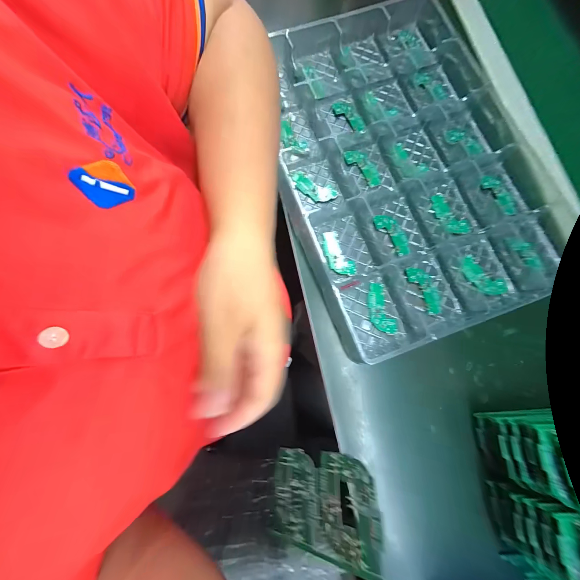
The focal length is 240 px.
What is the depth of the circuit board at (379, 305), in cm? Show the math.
Opposite edges: (370, 282), (391, 334)
Actual size ~ 6.9 cm
Apparent size = sqrt((391 - 370)**2 + (334 - 282)**2) = 56 px
Depth = focal length * actual size / apparent size = 240 * 6.9 / 56 = 29.6 cm
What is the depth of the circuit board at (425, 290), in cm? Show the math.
Opposite edges: (409, 267), (439, 313)
Actual size ~ 6.8 cm
Apparent size = sqrt((439 - 409)**2 + (313 - 267)**2) = 55 px
Depth = focal length * actual size / apparent size = 240 * 6.8 / 55 = 29.7 cm
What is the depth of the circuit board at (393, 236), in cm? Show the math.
Opposite edges: (377, 215), (409, 253)
Actual size ~ 6.4 cm
Apparent size = sqrt((409 - 377)**2 + (253 - 215)**2) = 50 px
Depth = focal length * actual size / apparent size = 240 * 6.4 / 50 = 30.7 cm
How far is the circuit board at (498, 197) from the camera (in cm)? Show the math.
Opposite edges: (483, 177), (517, 212)
Actual size ~ 6.5 cm
Apparent size = sqrt((517 - 483)**2 + (212 - 177)**2) = 49 px
Depth = focal length * actual size / apparent size = 240 * 6.5 / 49 = 31.8 cm
